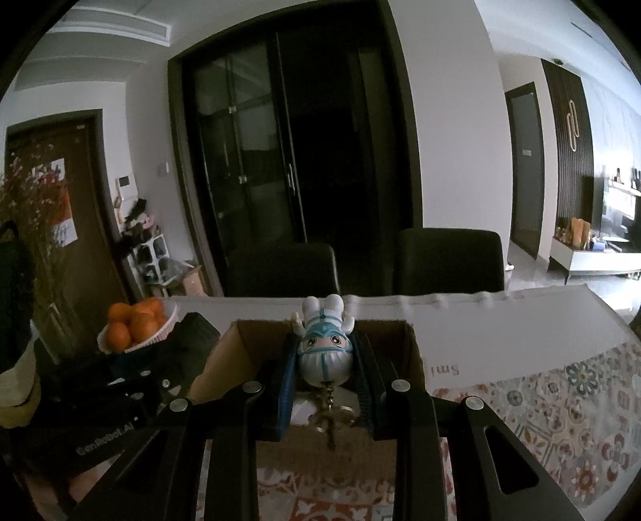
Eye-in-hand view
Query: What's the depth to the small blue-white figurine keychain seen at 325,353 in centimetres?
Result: 10 cm.
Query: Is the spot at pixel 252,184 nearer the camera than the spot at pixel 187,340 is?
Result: Nope.
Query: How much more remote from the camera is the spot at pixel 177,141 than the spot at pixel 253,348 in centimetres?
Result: 97 cm.
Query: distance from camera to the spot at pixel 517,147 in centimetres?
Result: 221 cm.
